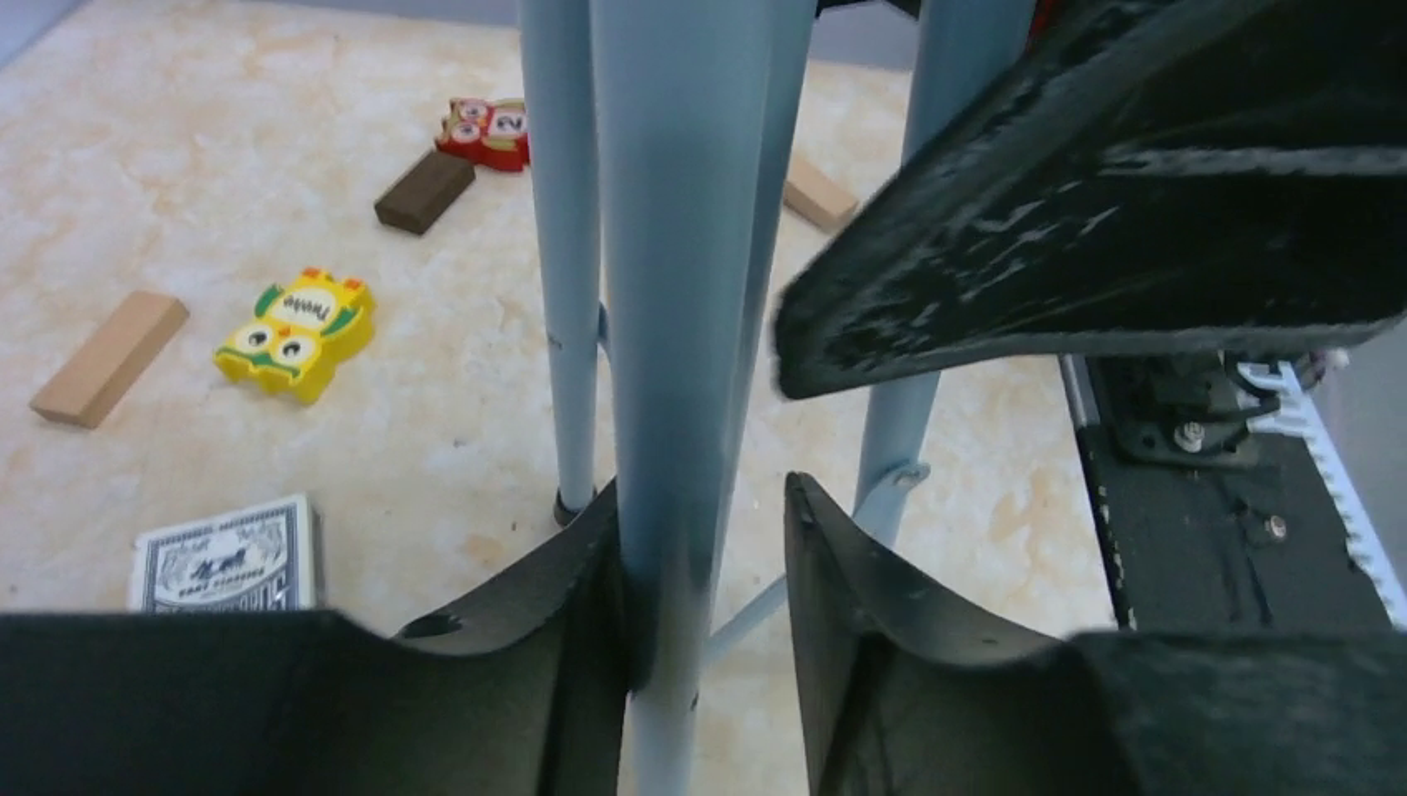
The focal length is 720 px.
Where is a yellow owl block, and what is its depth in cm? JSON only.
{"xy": [296, 332], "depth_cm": 35.0}
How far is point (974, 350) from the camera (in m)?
0.08
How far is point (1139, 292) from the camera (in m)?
0.08
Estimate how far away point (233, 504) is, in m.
0.32
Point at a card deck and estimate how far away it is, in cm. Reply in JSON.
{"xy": [224, 556], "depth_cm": 28.2}
